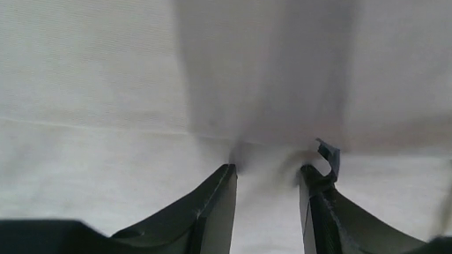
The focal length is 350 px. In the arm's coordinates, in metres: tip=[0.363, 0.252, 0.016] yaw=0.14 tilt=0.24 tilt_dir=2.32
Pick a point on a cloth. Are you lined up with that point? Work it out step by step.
Cloth: pixel (160, 48)
Spot straight below the gripper: (266, 172)
Gap right in the picture ~ -0.035 m
Gap up in the picture ~ 0.057 m
Picture right, in the arm's axes = (cos(yaw), sin(yaw)) = (cos(0.14), sin(0.14)) = (0.990, 0.140)
Picture up, in the arm's axes = (-sin(yaw), cos(yaw)) = (-0.140, 0.990)
Move = gap right * picture right + gap up * picture up = -0.035 * (0.990, 0.140) + 0.057 * (-0.140, 0.990) = (-0.043, 0.052) m
Goal = tip + move = (0.363, 0.252) + (-0.043, 0.052) = (0.320, 0.304) m
Length of the move = sqrt((-0.043)**2 + 0.052**2) = 0.067 m
Lined up (within 0.02 m)? 0.067 >= 0.02, so no
